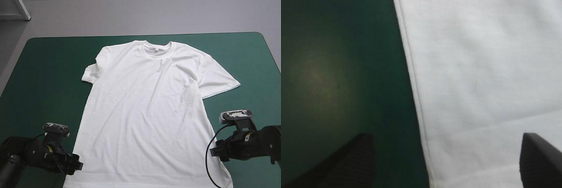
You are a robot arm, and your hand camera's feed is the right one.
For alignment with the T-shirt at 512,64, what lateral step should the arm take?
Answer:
4.2 centimetres right
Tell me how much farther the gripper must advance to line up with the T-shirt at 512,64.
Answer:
approximately 6.2 centimetres
